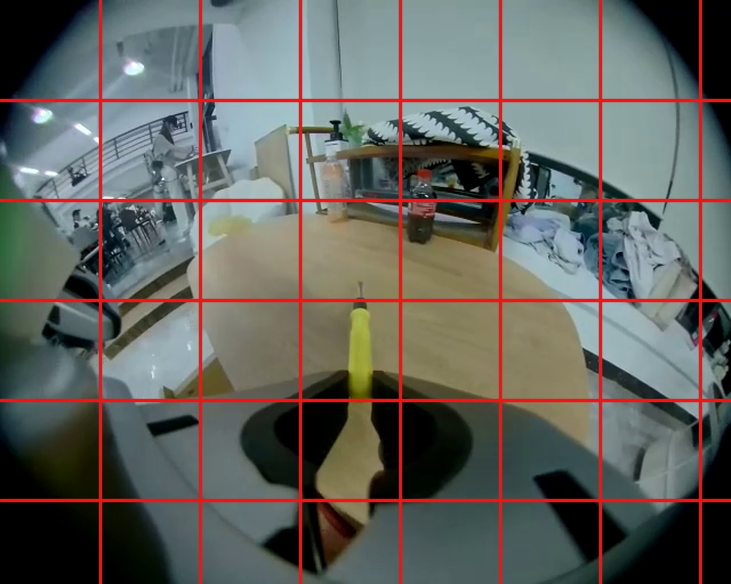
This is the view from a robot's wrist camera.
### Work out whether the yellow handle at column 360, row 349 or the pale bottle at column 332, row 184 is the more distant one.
The pale bottle.

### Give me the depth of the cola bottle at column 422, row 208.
Around 33.6 centimetres.

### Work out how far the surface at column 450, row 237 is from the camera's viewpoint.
Around 41.9 centimetres.

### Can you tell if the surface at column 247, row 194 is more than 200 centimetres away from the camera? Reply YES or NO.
NO.

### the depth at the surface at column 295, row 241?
Around 45.0 centimetres.

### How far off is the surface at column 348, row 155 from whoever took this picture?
Around 45.2 centimetres.

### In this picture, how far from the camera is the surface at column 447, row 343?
Around 18.5 centimetres.

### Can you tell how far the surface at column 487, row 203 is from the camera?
Around 60.0 centimetres.

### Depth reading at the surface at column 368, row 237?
Around 43.8 centimetres.

